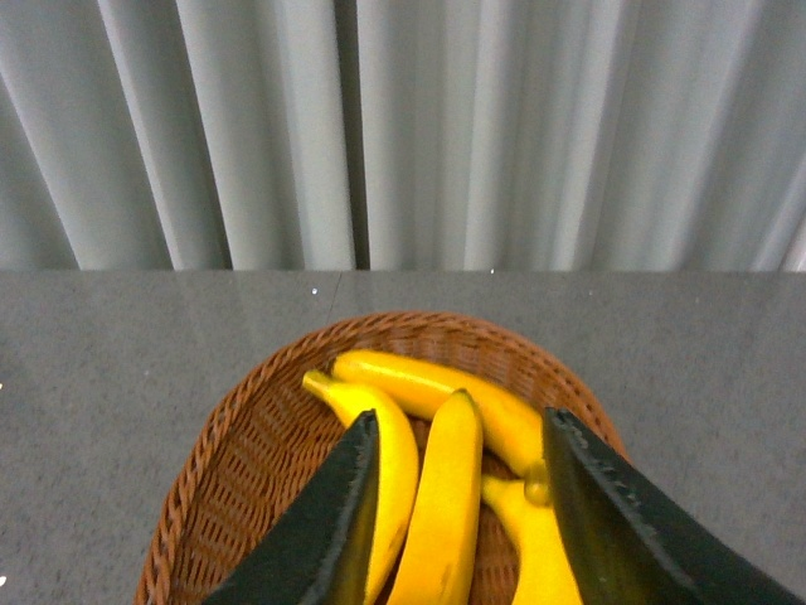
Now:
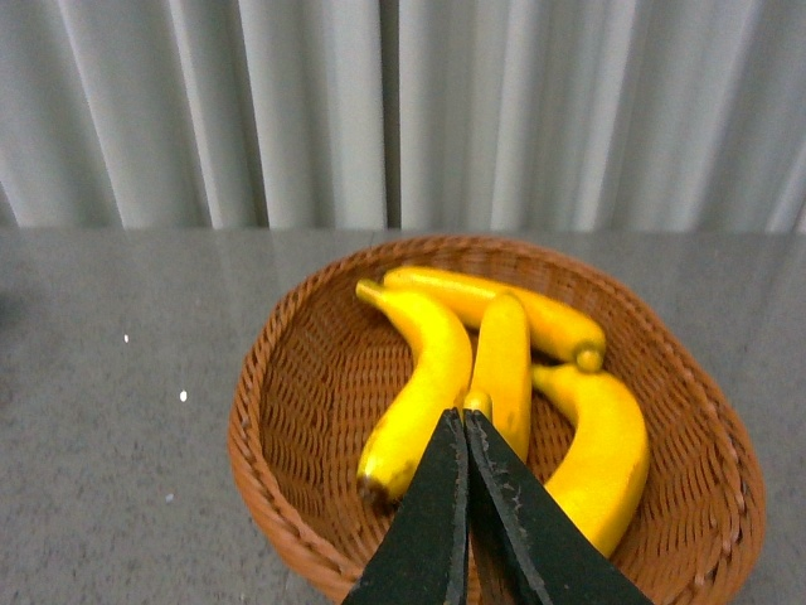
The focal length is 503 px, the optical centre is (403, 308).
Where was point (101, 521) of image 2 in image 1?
out of view
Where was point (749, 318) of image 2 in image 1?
[725, 390]
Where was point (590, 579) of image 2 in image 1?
on the gripper
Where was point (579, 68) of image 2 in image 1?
[556, 105]
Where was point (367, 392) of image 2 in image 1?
hidden
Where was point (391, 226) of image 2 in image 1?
[359, 267]
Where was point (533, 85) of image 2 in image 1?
[505, 124]
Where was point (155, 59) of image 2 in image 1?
[101, 97]
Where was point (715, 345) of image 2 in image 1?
[686, 430]
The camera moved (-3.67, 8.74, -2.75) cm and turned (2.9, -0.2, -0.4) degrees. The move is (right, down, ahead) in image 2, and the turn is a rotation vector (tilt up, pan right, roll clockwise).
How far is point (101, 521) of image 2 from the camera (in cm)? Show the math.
Same point in image 1: out of view, so can't triangulate
Depth ≈ 27.1 cm
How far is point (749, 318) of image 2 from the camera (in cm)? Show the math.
Same point in image 1: (725, 390)
Lens distortion: small
Corrected for the turn = (725, 390) rotated by (-2.9, 0.2, 0.4) degrees = (730, 419)
Disparity in y = 419 - 318 = 101 px
Pixels from centre = 419 - 308 = 111 px
Depth = (focal length · move down - pixels from centre · move ahead) / disparity = (503 · 8.74 - 111 · (-2.75)) / 101 = (4396.22 - (-305.25)) / 101 = 4701.47 / 101 = 46.5 cm
